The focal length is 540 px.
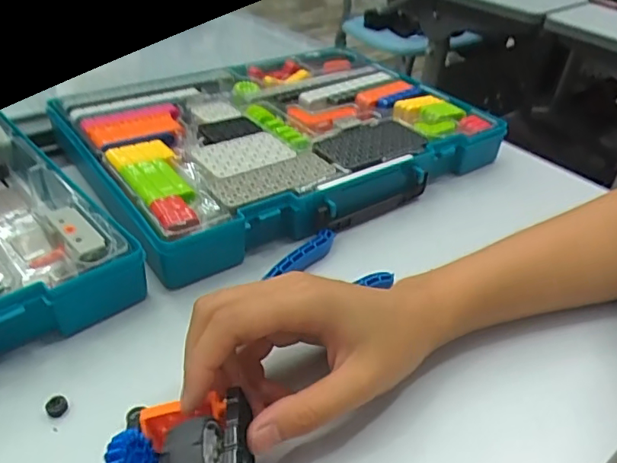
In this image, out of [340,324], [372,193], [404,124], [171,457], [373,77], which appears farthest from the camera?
[373,77]

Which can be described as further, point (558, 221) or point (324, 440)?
point (558, 221)

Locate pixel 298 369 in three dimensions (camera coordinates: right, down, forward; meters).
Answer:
(-0.006, 0.082, 0.320)

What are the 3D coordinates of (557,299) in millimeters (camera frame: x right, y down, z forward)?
(166, 46, 362)

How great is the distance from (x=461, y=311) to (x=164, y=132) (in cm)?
28.5

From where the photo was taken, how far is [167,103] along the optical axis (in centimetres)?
49.9

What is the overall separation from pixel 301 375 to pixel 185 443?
0.11 meters

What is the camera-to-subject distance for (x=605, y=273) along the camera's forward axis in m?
0.36

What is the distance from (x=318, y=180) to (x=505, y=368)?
0.19 meters

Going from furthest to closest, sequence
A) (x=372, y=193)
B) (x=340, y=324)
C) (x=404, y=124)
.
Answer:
1. (x=404, y=124)
2. (x=372, y=193)
3. (x=340, y=324)

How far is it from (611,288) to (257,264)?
244mm

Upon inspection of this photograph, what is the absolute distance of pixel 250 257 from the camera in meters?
0.40

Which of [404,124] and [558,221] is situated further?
[404,124]

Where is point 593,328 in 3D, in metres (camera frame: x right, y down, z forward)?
(0.196, 0.067, 0.372)

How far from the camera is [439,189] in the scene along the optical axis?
1.626ft

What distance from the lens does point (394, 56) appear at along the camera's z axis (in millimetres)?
1868

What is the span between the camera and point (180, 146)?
0.45m

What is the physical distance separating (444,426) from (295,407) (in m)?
0.09

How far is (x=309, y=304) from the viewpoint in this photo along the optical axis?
0.26 metres

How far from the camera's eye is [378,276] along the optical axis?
0.37 metres

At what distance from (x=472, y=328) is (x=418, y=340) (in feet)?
0.17

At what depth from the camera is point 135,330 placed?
342 mm

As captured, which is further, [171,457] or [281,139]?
[281,139]
